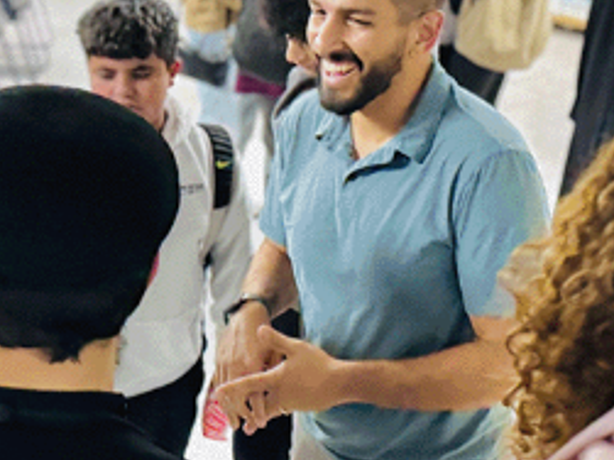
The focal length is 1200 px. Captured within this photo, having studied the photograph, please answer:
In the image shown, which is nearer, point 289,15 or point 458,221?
point 458,221

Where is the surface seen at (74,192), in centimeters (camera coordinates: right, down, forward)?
(-19, -3, 100)

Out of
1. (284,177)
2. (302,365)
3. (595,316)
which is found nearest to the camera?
(595,316)

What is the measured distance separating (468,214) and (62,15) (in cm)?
667

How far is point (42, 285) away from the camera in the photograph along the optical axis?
101cm

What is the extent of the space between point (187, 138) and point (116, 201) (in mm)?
1316

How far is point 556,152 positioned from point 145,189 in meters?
5.19

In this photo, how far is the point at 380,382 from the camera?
1799 millimetres

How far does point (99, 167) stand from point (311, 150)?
1.07m

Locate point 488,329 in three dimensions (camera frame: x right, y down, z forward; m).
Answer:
(0.27, 0.15, 1.78)

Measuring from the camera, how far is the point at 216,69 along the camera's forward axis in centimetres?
454

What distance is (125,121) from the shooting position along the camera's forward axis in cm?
104

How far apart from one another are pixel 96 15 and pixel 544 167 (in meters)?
3.80

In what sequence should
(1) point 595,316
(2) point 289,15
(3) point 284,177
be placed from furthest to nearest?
(2) point 289,15 > (3) point 284,177 > (1) point 595,316

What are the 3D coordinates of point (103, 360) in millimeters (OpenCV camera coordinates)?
(-176, 113, 1047)

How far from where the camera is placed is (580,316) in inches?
41.9

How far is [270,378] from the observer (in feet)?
5.79

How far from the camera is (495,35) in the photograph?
445 centimetres

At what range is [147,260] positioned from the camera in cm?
106

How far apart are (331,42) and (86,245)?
3.17ft

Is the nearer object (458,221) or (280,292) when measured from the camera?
(458,221)

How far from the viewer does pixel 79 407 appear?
3.36ft
